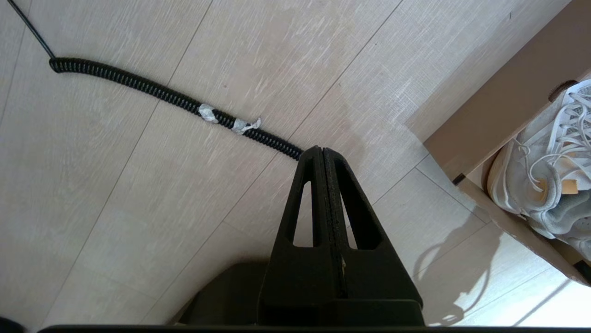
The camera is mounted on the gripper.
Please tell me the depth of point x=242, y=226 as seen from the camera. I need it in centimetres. 59.4 cm.
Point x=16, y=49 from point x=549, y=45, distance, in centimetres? 76.6 cm.
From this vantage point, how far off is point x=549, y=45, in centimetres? 37.8 cm.
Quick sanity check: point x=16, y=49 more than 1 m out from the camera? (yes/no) No.
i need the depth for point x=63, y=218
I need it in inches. 24.6 in.
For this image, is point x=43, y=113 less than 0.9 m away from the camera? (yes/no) Yes.
